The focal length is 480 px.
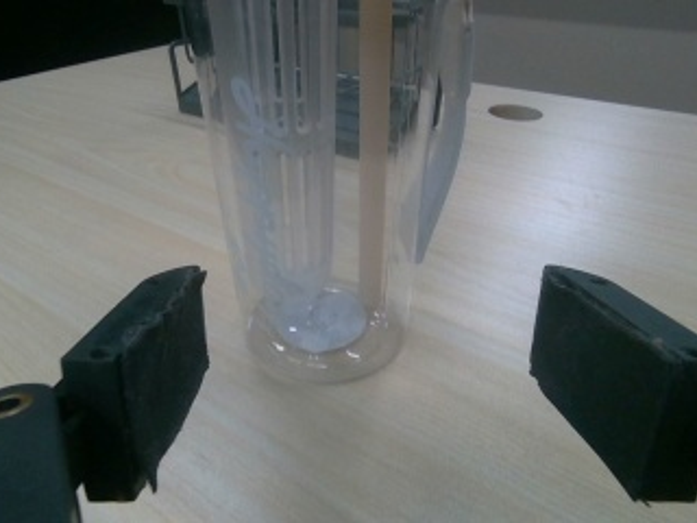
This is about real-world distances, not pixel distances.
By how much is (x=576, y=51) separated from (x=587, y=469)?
1560 millimetres

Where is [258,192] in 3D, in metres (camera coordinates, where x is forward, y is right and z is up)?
(0.149, -0.029, 0.022)

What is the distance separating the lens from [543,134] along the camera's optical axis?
1.354 ft

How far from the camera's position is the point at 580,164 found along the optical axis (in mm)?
358

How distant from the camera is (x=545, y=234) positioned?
10.92 inches

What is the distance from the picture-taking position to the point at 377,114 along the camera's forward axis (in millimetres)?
137

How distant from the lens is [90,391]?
0.06 m

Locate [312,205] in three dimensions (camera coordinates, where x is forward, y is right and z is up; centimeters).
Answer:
(14.9, -1.2, 1.8)

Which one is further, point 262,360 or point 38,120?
point 38,120

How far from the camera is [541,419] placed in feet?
0.57

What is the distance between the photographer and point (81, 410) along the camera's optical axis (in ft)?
0.21

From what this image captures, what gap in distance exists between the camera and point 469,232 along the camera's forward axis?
0.28 meters

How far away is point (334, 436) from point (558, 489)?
0.07 meters

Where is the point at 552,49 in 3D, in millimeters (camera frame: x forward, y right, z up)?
(1453, 614, 642)

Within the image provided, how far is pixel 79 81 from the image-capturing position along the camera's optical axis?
540 mm

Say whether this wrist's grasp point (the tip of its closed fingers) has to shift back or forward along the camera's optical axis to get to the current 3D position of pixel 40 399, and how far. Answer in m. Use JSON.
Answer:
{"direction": "back", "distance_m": 0.055}

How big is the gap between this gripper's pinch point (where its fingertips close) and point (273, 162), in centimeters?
5.3

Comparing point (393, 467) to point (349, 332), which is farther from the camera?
point (349, 332)

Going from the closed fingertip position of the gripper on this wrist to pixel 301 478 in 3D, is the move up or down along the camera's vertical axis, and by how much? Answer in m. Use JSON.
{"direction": "down", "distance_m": 0.064}

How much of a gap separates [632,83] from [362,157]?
1575 mm

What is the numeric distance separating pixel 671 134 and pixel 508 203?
216mm

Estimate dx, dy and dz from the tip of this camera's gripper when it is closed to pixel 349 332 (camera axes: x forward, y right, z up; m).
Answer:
(0.066, -0.003, -0.020)

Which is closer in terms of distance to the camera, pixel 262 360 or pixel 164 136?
pixel 262 360

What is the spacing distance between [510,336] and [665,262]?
0.11m

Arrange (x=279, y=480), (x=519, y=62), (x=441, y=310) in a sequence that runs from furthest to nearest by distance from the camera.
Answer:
(x=519, y=62) > (x=441, y=310) > (x=279, y=480)

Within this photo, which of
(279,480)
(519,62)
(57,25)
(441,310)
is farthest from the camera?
(519,62)

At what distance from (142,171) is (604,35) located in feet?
4.82
